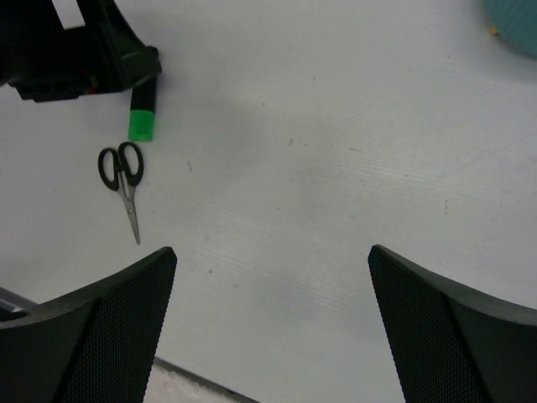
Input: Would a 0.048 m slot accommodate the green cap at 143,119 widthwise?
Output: yes
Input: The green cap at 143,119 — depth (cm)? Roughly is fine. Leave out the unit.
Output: 36
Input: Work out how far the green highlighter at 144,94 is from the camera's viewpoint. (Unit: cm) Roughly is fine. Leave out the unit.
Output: 36
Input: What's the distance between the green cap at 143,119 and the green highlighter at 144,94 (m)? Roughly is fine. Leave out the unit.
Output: 0.03
